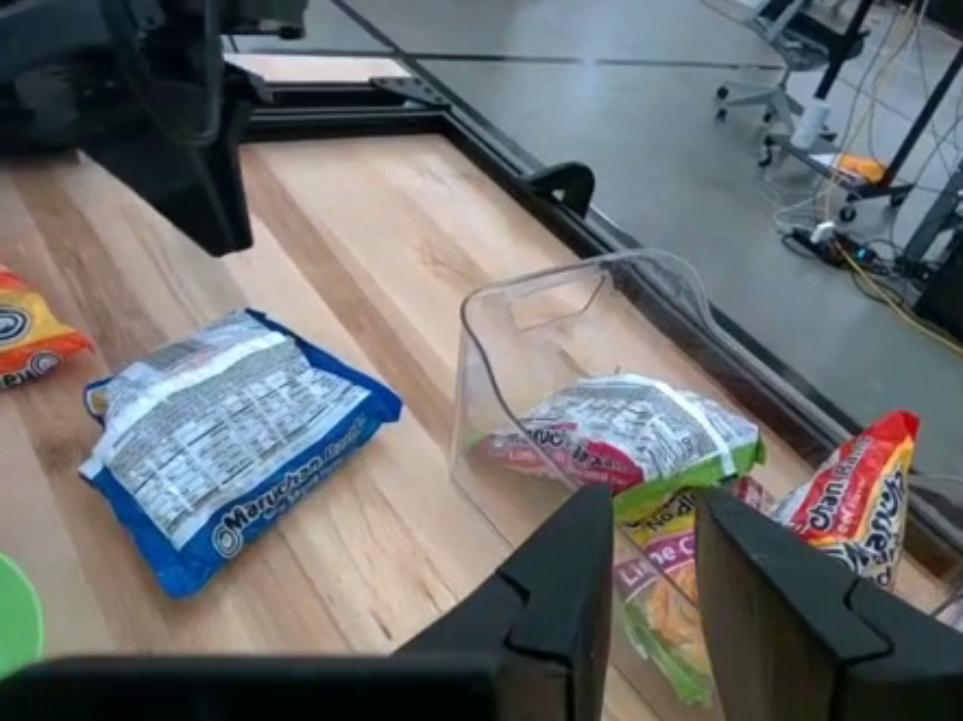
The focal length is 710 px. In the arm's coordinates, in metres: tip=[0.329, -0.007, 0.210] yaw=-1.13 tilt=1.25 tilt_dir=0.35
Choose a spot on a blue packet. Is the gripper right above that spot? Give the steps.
Blue packet: pixel (234, 414)
Where the gripper would land: below the picture
Offset right in the picture ≈ -0.135 m
Offset up in the picture ≈ 0.171 m
Picture right, in the arm's axes = (cos(yaw), sin(yaw)) = (cos(-1.13), sin(-1.13)) = (0.427, -0.904)
Picture up, in the arm's axes = (-sin(yaw), cos(yaw)) = (0.904, 0.427)
Move = offset right * picture right + offset up * picture up = -0.135 * (0.427, -0.904) + 0.171 * (0.904, 0.427) = (0.097, 0.195) m
Goal = tip + move = (0.329, -0.007) + (0.097, 0.195) = (0.426, 0.188) m
Length of the move = sqrt(0.097^2 + 0.195^2) = 0.218 m
Lined up (within 0.02 m)? 0.218 >= 0.02, so no
